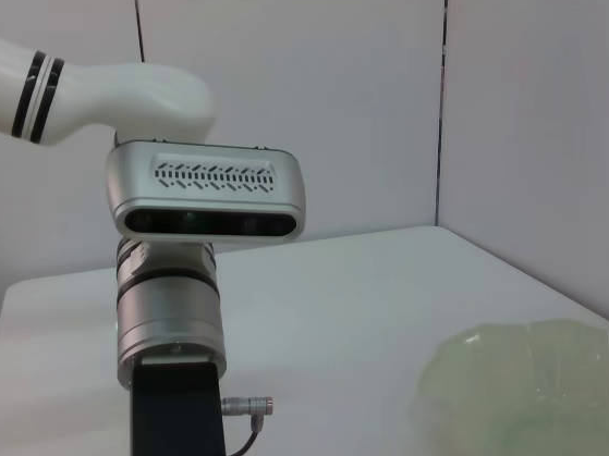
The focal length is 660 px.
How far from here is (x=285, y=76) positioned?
84.4 cm

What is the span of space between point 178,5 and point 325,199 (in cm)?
31.3

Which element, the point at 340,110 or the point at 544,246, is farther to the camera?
the point at 340,110

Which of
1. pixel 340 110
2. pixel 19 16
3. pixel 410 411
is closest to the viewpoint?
pixel 410 411

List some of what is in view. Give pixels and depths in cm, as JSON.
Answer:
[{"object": "plate", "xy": [532, 392], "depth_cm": 53.0}]

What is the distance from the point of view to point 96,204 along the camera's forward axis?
2.713 feet

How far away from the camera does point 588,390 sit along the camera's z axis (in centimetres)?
52.8

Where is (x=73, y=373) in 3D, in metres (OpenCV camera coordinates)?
(-0.210, 0.133, 0.599)

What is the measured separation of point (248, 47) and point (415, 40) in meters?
0.22

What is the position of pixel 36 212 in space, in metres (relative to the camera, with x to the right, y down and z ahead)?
(-0.327, -0.018, 0.808)

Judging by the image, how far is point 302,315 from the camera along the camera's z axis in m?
0.70

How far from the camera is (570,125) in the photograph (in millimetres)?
708

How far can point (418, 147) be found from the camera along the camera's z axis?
93.1 centimetres

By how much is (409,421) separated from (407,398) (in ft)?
0.10

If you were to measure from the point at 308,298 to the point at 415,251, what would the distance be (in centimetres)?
20.0

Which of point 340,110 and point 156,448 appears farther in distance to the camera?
point 340,110

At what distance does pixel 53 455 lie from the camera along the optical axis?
48.8 centimetres

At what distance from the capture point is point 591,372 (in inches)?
20.93
